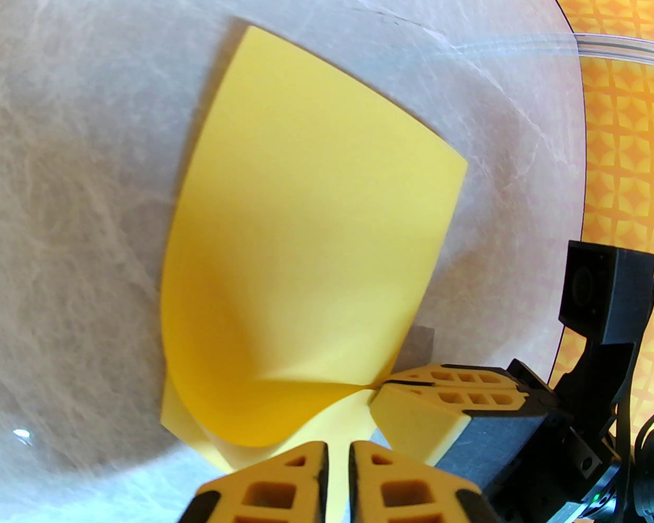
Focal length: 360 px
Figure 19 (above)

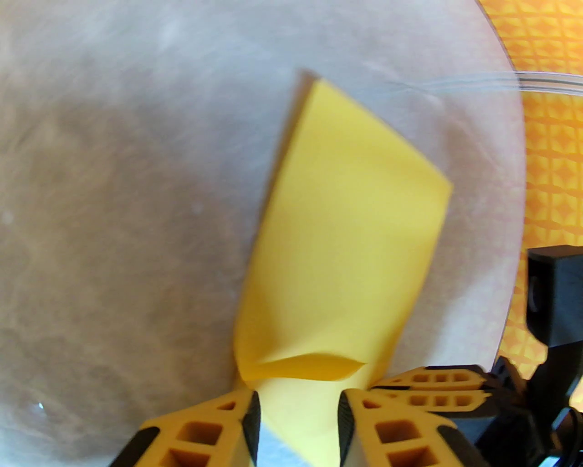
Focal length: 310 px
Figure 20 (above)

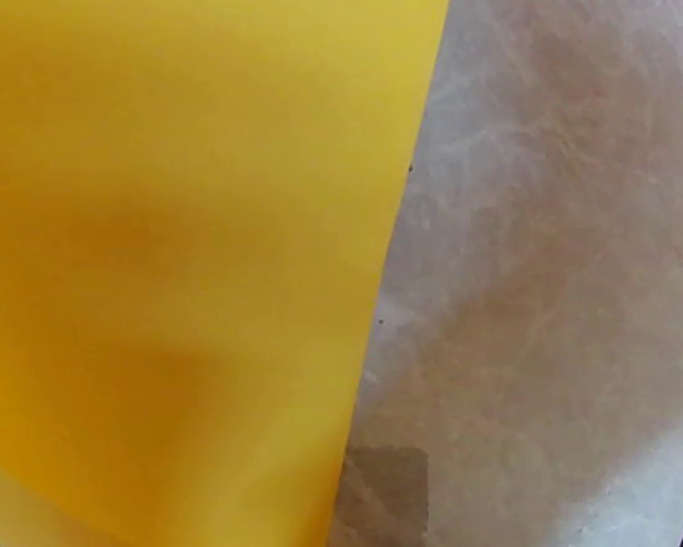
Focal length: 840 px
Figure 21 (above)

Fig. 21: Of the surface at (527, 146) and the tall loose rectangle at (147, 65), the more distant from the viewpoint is the surface at (527, 146).
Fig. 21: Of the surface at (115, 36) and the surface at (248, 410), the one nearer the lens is the surface at (115, 36).
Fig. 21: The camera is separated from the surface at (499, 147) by 0.179 m.
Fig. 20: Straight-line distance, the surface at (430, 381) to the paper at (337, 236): 0.100 m.
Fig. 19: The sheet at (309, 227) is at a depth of 0.103 m.
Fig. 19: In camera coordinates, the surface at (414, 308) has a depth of 0.148 m.
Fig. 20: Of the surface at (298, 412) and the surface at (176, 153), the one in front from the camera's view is the surface at (176, 153).
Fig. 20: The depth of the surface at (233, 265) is 0.088 m.
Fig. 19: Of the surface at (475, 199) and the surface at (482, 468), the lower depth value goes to the surface at (482, 468).
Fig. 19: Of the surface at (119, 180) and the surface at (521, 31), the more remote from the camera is the surface at (521, 31).
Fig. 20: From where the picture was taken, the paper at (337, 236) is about 0.111 m away.
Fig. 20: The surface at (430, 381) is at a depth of 0.139 m.
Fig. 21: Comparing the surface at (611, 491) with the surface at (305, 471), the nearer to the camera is the surface at (305, 471).
